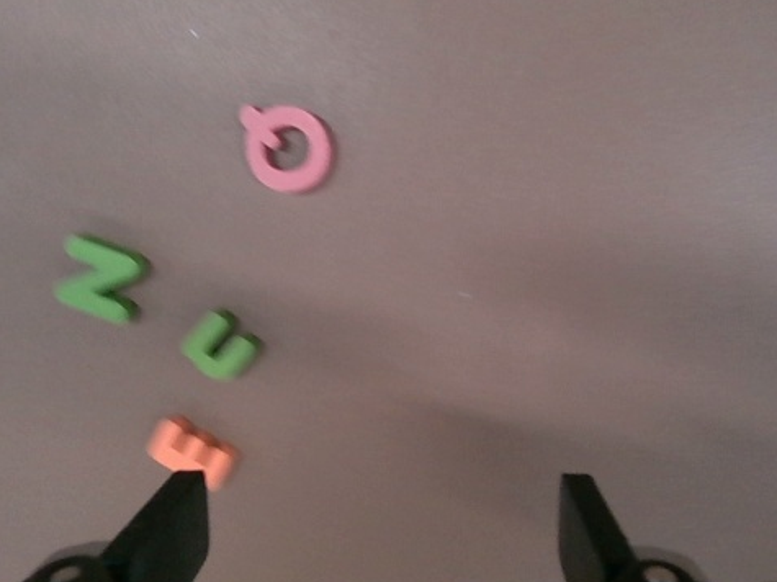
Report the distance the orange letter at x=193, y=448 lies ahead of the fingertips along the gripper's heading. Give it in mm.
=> approx. 104 mm
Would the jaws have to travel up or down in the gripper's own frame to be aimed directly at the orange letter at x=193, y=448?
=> down
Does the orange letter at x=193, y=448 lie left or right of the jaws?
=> left
